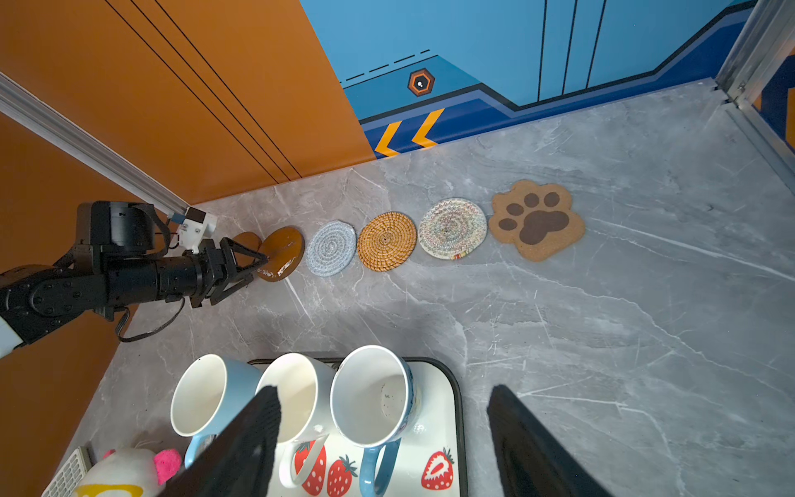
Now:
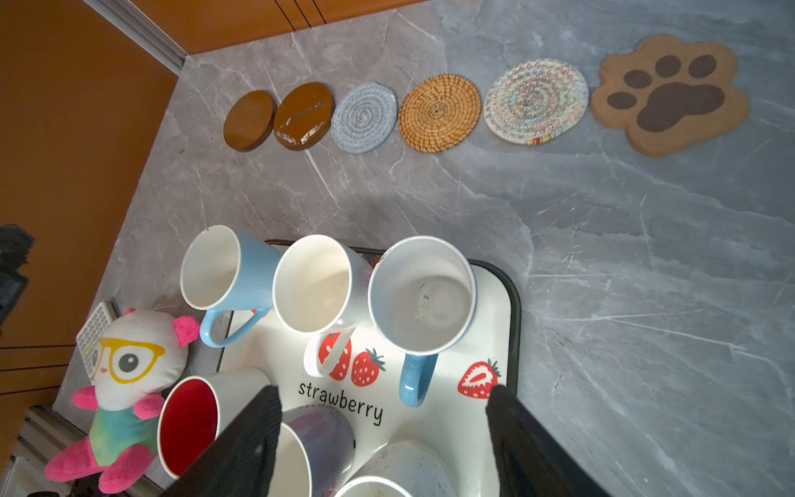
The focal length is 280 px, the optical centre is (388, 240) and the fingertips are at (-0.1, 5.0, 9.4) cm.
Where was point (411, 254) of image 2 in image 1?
[362, 362]
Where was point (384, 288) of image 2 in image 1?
[346, 393]
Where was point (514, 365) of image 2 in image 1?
[462, 450]
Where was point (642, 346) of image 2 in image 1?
[558, 415]
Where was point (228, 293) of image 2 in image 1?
[214, 416]
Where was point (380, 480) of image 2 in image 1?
out of view
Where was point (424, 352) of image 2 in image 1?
[375, 443]
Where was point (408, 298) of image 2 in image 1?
[371, 399]
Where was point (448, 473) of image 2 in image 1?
out of view
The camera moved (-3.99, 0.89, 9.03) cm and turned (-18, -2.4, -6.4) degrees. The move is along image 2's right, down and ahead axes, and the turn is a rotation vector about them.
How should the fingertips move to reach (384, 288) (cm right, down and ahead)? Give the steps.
Same point in image 1: (346, 393)
Lens distortion: small
With the camera's turn undone = (346, 393) rotated by (18, 2.4, 6.4) degrees = (351, 288)
Disparity in x = 351 - 384 = -33 px
Pixels from centre = 351 - 388 = -37 px
Depth = (focal length · move right - pixels from centre · move ahead) / disparity = (280 · (-3.99) - (-37) · 9.03) / (-33) = (-1117.2 - (-334.11)) / (-33) = -783.09 / (-33) = 23.7 cm
Right of the camera ≈ -0.4 cm
Down from the camera ≈ 3.8 cm
Offset = (right, down, depth) - fingertips = (-0.4, 3.8, 23.7) - (-0.1, 5.0, 9.4) = (-0.3, -1.2, 14.3) cm
Between the fingers? no
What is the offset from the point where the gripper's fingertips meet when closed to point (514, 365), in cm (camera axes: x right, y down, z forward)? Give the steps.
Same point in image 1: (462, 450)
Lens distortion: small
With the camera's turn undone = (462, 450) rotated by (18, 2.4, 6.4) degrees = (446, 343)
Disparity in x = 446 - 514 = -68 px
Pixels from centre = 446 - 388 = 58 px
Depth = (focal length · move right - pixels from centre · move ahead) / disparity = (280 · (-3.99) - 58 · 9.03) / (-68) = (-1117.2 - 523.74) / (-68) = -1640.94 / (-68) = 24.1 cm
Right of the camera ≈ 10.9 cm
Down from the camera ≈ 10.1 cm
Offset = (right, down, depth) - fingertips = (10.9, 10.1, 24.1) - (-0.1, 5.0, 9.4) = (11.0, 5.1, 14.7) cm
Between the fingers? no
